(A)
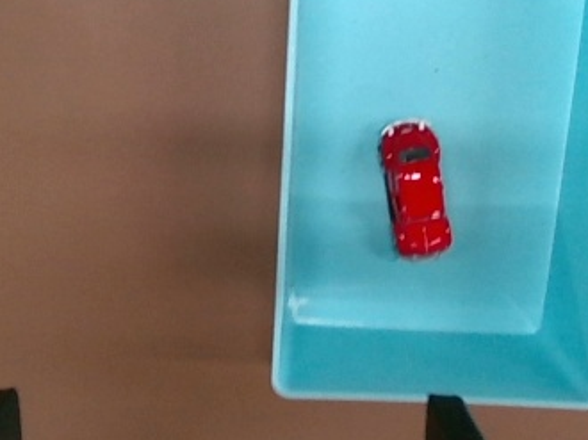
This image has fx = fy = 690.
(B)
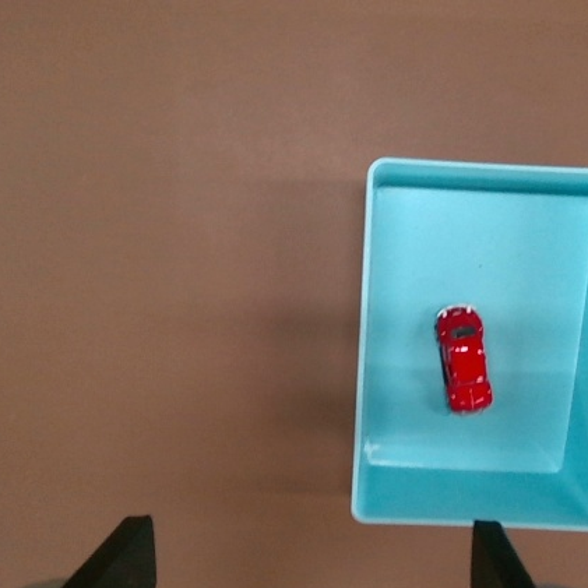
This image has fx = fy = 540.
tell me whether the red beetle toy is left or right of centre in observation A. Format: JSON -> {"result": "right"}
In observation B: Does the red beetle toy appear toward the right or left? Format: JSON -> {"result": "right"}
